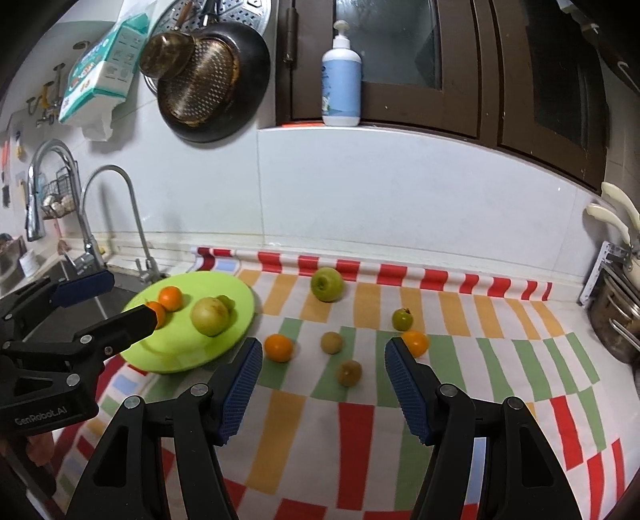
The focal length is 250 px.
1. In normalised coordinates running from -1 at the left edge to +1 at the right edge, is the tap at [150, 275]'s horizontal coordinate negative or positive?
Negative
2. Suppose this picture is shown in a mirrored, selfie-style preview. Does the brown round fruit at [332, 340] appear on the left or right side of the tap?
Left
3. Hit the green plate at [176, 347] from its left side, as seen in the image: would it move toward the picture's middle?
Yes
